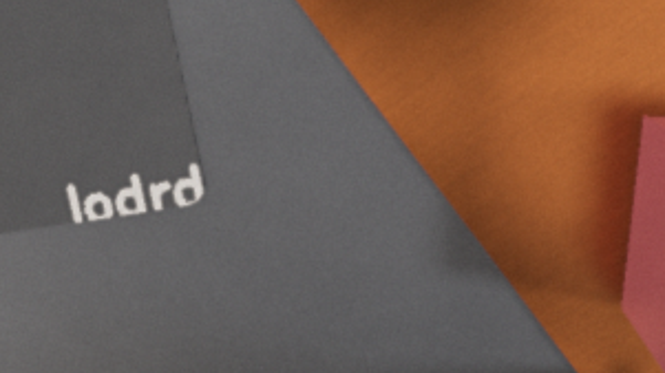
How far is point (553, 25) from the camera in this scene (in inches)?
4.53

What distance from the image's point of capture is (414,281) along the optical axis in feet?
0.413

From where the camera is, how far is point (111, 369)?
0.134m

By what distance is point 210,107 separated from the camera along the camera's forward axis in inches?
4.82

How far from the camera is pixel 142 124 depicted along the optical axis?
0.404 feet

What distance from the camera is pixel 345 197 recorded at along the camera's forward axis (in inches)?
4.87

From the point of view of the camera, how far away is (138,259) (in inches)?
5.07

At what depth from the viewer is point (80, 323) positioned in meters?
0.132

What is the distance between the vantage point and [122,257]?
129 millimetres
